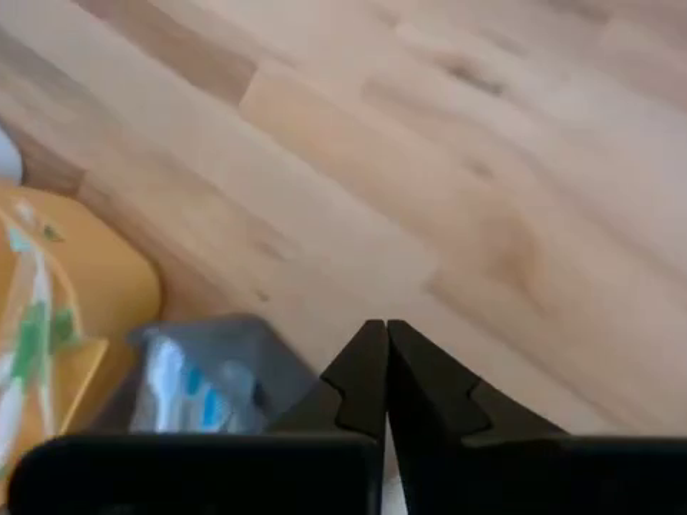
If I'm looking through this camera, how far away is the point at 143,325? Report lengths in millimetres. 284 millimetres
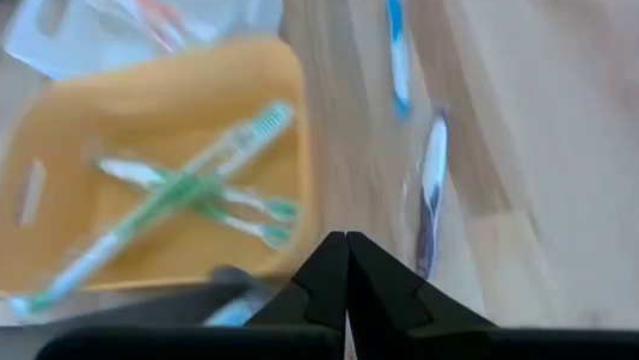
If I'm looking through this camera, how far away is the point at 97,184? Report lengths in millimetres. 297 millimetres
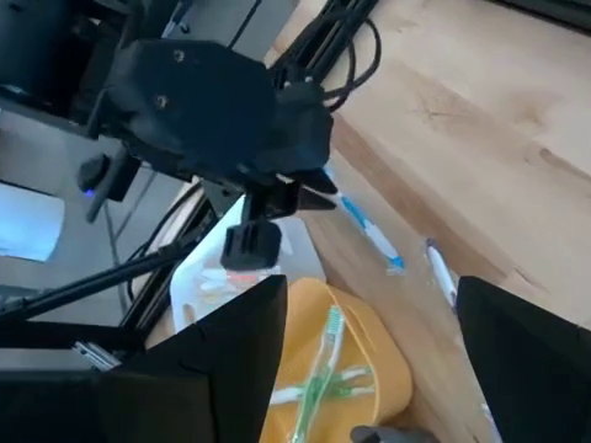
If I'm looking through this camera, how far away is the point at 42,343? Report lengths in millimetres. 648 millimetres
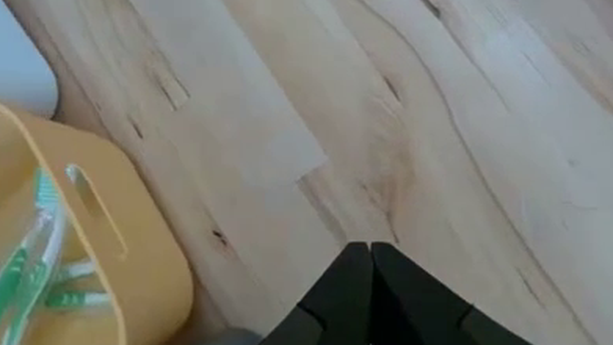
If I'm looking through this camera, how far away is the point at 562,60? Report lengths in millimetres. 216 millimetres
